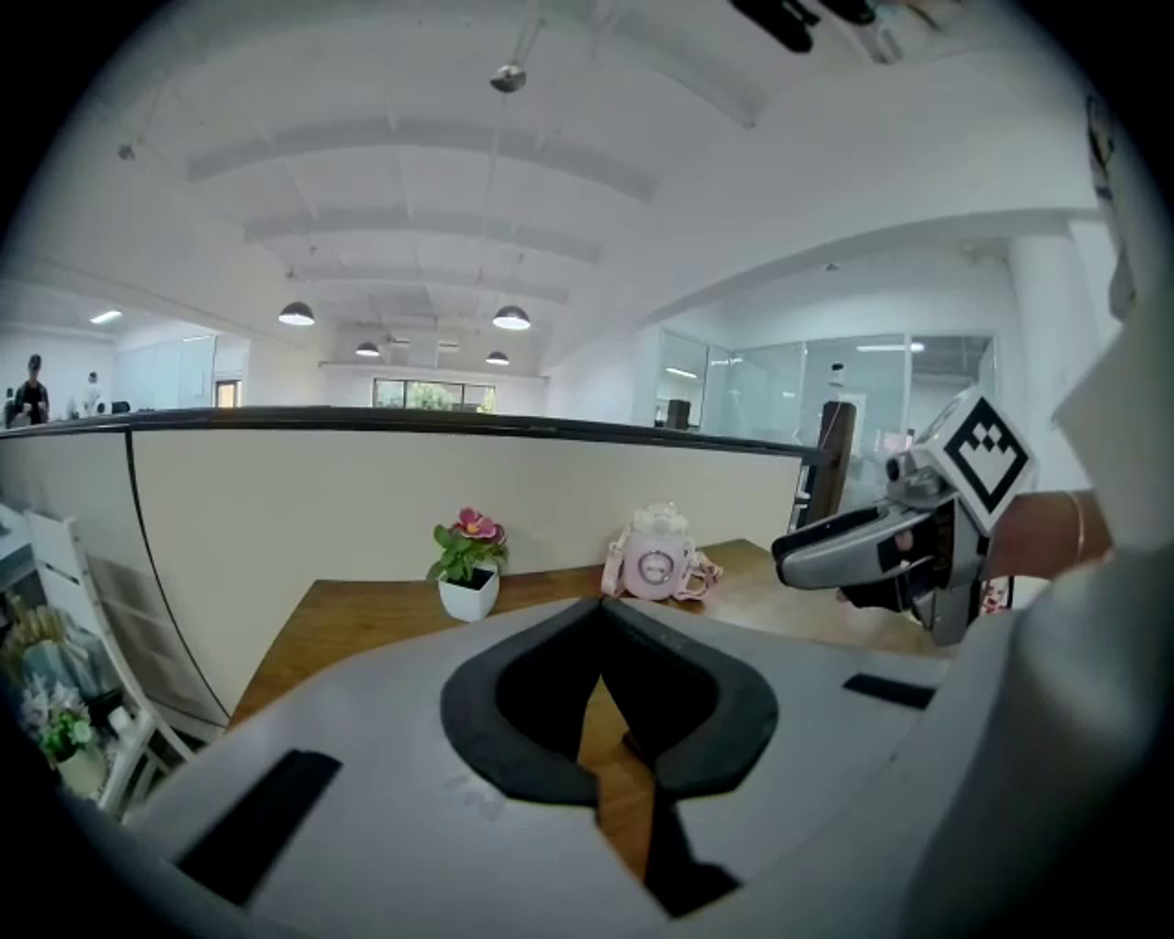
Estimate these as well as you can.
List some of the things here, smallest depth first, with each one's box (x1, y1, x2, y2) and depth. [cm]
- potted pink flower: [427, 508, 508, 622]; 34.5 cm
- black pendant lamp: [493, 304, 532, 330]; 312.8 cm

